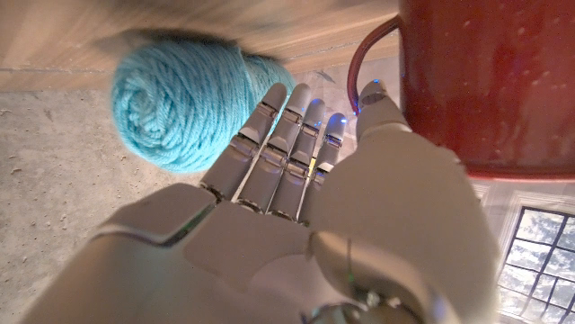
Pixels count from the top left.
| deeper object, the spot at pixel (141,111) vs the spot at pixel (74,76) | The spot at pixel (74,76). |
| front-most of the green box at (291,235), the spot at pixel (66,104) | No green box visible. |
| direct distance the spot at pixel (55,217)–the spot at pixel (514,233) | 900 mm. |
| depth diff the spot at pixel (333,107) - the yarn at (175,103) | 399 mm. |
